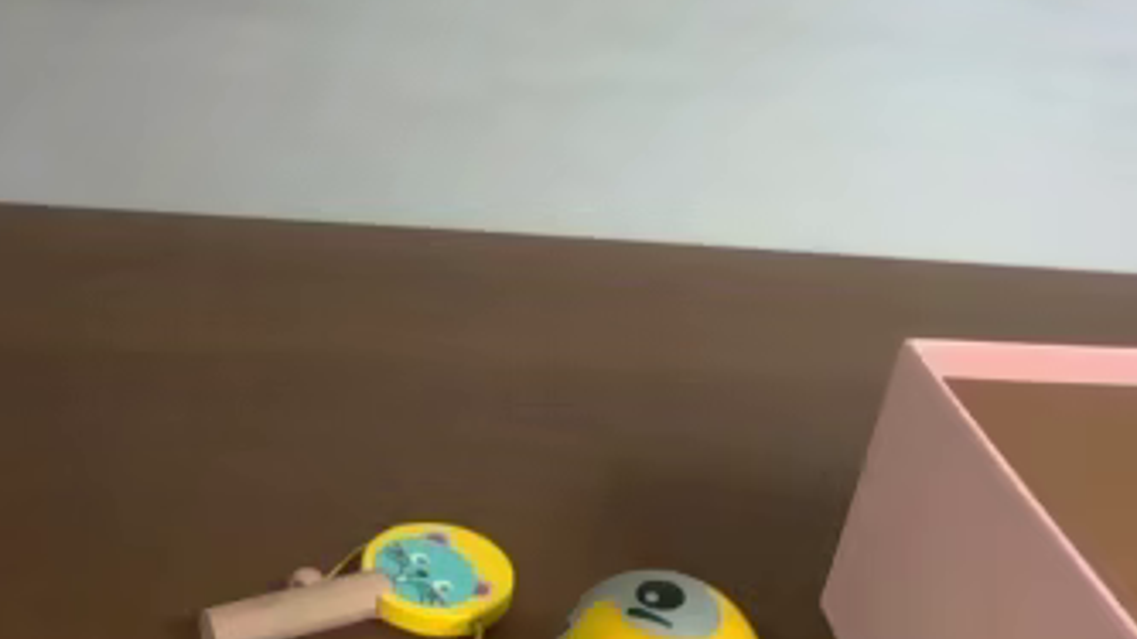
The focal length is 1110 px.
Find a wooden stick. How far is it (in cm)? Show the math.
Location: (261, 620)
Edges: (202, 636), (383, 589)
Size in pixels = √((383 − 202)² + (636 − 589)²) = 187 px
Actual size ≈ 5.7 cm
Depth = focal length × actual size / size in pixels = 1110 × 5.7 / 187 = 33.8 cm
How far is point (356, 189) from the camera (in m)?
0.606
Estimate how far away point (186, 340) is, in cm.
48.7
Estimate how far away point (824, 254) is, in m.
0.636
